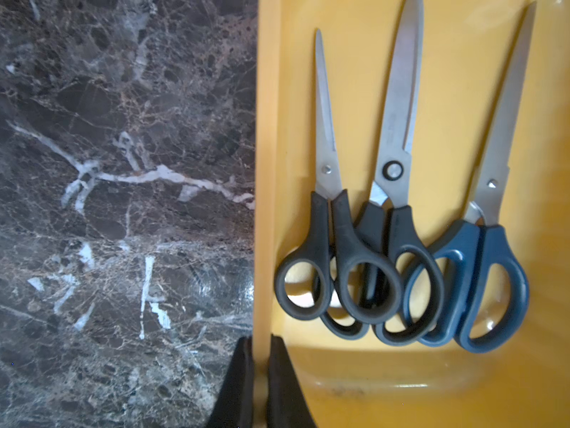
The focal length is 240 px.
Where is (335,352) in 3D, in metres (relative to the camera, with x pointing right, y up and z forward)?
(0.031, -0.083, 0.159)

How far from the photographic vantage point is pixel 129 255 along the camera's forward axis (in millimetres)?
137

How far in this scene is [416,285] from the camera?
0.511ft

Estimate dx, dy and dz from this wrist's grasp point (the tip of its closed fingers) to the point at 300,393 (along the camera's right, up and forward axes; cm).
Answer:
(1.4, 0.3, -2.7)

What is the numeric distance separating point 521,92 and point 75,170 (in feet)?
0.799

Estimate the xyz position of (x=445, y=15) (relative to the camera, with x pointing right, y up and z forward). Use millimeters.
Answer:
(78, 91, 126)

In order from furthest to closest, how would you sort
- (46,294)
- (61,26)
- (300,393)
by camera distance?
(46,294), (61,26), (300,393)

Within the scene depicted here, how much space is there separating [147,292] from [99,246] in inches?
1.53

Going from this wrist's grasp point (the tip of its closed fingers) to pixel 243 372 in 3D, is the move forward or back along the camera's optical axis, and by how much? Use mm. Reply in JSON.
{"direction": "back", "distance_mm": 26}

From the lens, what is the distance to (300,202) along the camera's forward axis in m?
0.140

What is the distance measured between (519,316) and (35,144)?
29.6 cm

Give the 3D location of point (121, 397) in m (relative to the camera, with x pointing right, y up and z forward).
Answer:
(-0.115, -0.121, 0.157)

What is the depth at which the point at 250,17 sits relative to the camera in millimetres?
118

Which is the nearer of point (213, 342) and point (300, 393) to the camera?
point (300, 393)

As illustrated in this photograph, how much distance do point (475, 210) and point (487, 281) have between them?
0.045m

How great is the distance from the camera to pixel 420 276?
15.5 cm

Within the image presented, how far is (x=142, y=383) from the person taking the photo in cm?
15.6

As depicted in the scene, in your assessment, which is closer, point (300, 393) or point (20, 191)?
point (300, 393)

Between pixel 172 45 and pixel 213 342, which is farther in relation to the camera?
pixel 213 342

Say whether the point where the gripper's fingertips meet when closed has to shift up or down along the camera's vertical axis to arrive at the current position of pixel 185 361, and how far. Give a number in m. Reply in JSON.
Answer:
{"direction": "down", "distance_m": 0.042}

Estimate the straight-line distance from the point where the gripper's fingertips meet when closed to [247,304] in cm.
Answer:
5.6

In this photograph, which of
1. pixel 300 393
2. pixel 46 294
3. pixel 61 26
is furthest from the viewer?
pixel 46 294

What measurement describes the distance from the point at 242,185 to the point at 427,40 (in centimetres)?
11.7

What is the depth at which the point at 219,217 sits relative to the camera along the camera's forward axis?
0.137 meters

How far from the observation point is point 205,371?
0.516ft

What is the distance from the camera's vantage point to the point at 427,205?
0.480 feet

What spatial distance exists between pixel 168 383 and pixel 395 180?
18.9 centimetres
